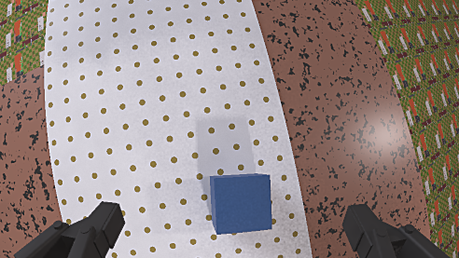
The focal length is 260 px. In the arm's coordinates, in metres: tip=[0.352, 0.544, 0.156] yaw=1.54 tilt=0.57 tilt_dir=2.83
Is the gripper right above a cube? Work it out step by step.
Cube: at (241, 203)
Going straight down, the gripper lands at: (218, 201)
Error right in the image ≈ 0.016 m
Error up in the image ≈ -0.002 m
Image right, in the arm's axes = (cos(yaw), sin(yaw)) = (cos(1.54), sin(1.54)) = (0.031, 1.000)
Image up, in the arm's axes = (-sin(yaw), cos(yaw)) = (-1.000, 0.031)
Move = error right × image right + error up × image up = 0.016 × (0.031, 1.000) + (-0.002) × (-1.000, 0.031) = (0.002, 0.016) m
Goal = tip + move = (0.352, 0.544) + (0.002, 0.016) = (0.354, 0.560) m
Distance to move = √(0.002² + 0.016²) = 0.016 m
Lined up (within 0.02 m)? 0.016 < 0.02, so yes
